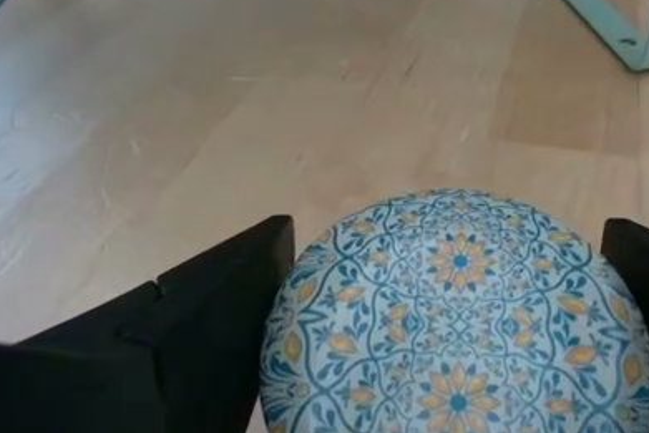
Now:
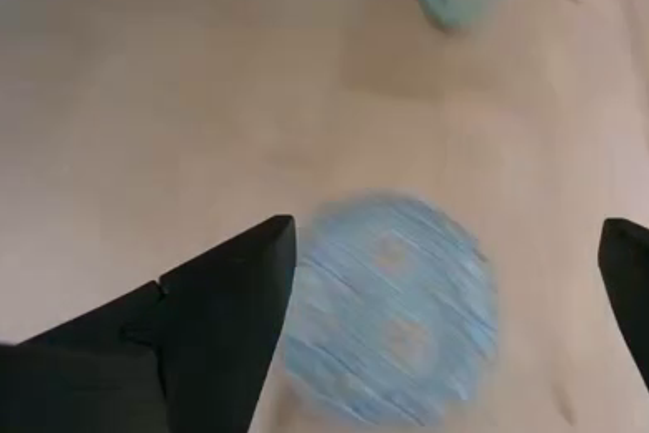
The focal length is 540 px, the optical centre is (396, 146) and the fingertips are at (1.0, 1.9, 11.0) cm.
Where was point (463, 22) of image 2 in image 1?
out of view
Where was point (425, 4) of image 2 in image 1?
[610, 48]
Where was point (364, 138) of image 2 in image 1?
[525, 190]
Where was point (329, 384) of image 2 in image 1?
out of view
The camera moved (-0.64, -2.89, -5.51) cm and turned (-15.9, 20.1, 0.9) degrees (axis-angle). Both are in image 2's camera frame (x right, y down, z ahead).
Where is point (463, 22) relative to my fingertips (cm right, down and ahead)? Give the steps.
In image 1: out of view, so can't triangulate
Estimated depth ≈ 25.1 cm
Right of the camera = (x - centre x) · depth / focal length = (463 - 396) · 25.1 / 540 = 3.1 cm
Down from the camera = (y - centre y) · depth / focal length = (22 - 146) · 25.1 / 540 = -5.8 cm
Offset = (right, down, depth) - fingertips = (3.1, -5.8, 25.1) - (1.0, 1.9, 11.0) = (2.1, -7.7, 14.1) cm
Would the fingertips close on that exact spot? no
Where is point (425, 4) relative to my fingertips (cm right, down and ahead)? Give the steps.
In image 1: (610, 48)
Lens distortion: small
Without the rotation = (610, 48) rotated by (15.9, -20.1, -0.9) degrees = (416, -109)
Shift in y = -109 - 4 = -113 px
Pixels from centre = -109 - 146 = -255 px
Depth = (focal length · move down - pixels from centre · move ahead) / shift = (540 · (-2.89) - (-255) · (-5.51)) / (-113) = (-1560.6 - 1405.05) / (-113) = -2965.65 / (-113) = 26.2 cm
Right of the camera = (x - centre x) · depth / focal length = (425 - 396) · 26.2 / 540 = 1.4 cm
Down from the camera = (y - centre y) · depth / focal length = (4 - 146) · 26.2 / 540 = -6.9 cm
Offset = (right, down, depth) - fingertips = (1.4, -6.9, 26.2) - (1.0, 1.9, 11.0) = (0.4, -8.8, 15.2) cm
Would the fingertips close on that exact spot? no
